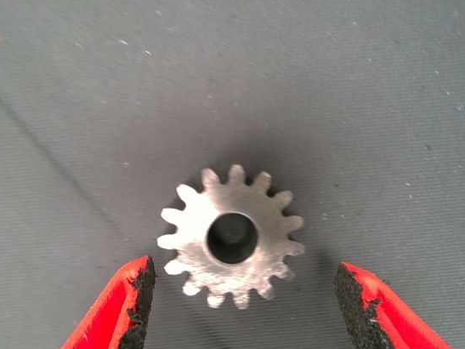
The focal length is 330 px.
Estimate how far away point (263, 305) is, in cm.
11.6
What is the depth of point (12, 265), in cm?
11.3
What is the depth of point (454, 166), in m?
0.116
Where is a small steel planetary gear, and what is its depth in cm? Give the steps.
Pixel: (240, 266)
Endpoints: (158, 241), (288, 234)
Apparent span = sqrt((288 - 158)**2 + (241 - 234)**2) = 130 px
True span ~ 4.4 cm
Depth = focal length * true span / apparent span = 330 * 4.4 / 130 = 11.2 cm
